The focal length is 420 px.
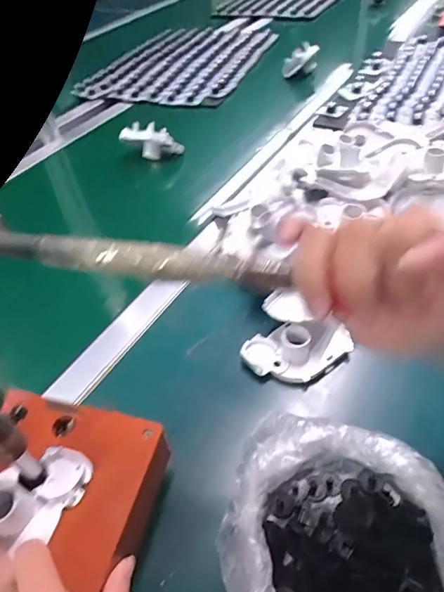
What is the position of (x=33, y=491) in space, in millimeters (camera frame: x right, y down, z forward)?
(-128, 132, 283)

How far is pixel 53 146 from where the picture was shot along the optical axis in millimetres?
812

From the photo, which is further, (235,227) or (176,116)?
(176,116)

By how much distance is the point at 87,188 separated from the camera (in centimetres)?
94.5

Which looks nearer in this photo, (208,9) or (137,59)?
(137,59)

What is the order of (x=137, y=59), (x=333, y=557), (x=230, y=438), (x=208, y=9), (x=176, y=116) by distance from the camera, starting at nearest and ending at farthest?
(x=333, y=557), (x=230, y=438), (x=176, y=116), (x=137, y=59), (x=208, y=9)

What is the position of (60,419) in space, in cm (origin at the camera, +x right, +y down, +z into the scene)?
(-12.7, 9.7, 32.8)

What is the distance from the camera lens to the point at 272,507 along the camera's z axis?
0.33 m

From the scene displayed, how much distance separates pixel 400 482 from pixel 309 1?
129.6 centimetres

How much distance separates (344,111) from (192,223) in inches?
16.11

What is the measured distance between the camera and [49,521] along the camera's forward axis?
0.893 ft

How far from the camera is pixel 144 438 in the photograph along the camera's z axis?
31.4 centimetres

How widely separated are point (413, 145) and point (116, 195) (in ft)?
2.11

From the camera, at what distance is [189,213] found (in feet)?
3.36

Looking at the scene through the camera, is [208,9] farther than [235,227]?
Yes

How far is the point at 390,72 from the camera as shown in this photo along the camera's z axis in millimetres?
853

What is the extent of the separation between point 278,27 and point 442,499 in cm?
130.7

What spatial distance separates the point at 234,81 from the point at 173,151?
299 millimetres

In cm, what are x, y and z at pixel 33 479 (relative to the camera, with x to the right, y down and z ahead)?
(-13.0, 12.6, 28.8)

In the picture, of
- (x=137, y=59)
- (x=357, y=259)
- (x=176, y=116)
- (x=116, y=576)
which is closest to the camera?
(x=357, y=259)

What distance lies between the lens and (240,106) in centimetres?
90.9

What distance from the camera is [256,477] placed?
0.32m

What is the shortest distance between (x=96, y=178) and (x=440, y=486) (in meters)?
0.86
